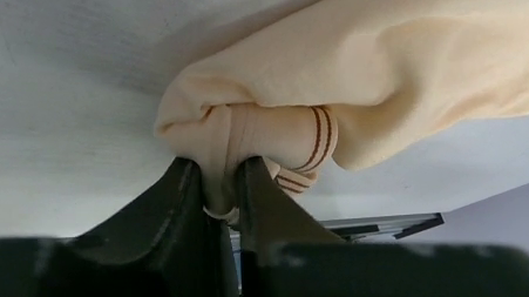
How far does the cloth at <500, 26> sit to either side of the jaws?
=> right by 76 millimeters
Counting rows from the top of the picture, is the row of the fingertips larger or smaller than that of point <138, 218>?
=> smaller
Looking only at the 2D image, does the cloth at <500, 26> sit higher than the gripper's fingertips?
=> yes
